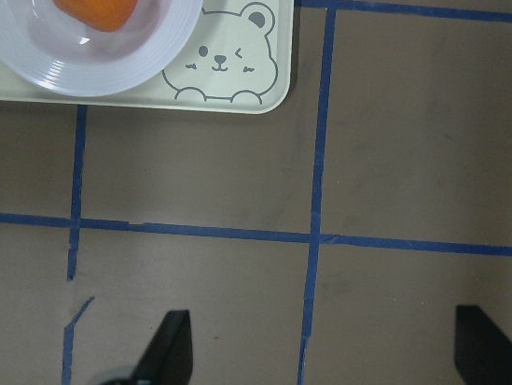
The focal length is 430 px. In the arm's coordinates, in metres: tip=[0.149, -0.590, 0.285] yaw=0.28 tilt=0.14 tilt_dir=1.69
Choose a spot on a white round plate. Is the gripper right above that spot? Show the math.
White round plate: at (65, 57)
Going straight down, the gripper lands at: (295, 224)
Gap right in the picture ≈ -0.226 m
Gap up in the picture ≈ 0.173 m
Picture right, in the arm's axes = (cos(yaw), sin(yaw)) = (cos(0.28), sin(0.28)) = (0.961, 0.276)
Picture up, in the arm's axes = (-sin(yaw), cos(yaw)) = (-0.276, 0.961)
Move = gap right * picture right + gap up * picture up = -0.226 * (0.961, 0.276) + 0.173 * (-0.276, 0.961) = (-0.265, 0.104) m
New position = tip + move = (0.149, -0.590) + (-0.265, 0.104) = (-0.116, -0.486) m
Length of the move = sqrt((-0.265)^2 + 0.104^2) = 0.285 m
Lined up (within 0.02 m)? 0.285 >= 0.02, so no
